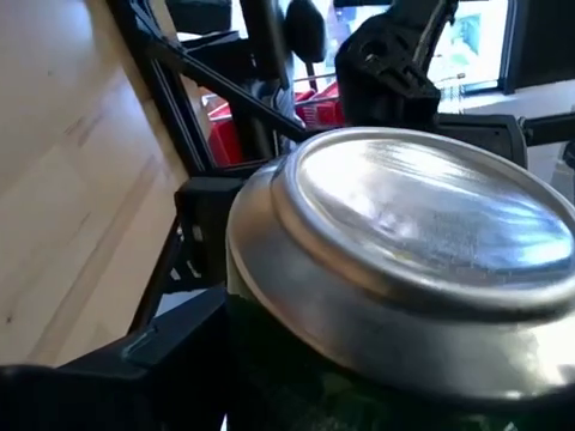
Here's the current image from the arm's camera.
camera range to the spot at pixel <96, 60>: 16.7 in
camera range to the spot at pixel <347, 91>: 10.8 in
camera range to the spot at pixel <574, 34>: 114.9 in
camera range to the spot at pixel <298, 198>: 2.8 in
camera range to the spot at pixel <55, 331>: 12.7 in
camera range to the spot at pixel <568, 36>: 115.3 in
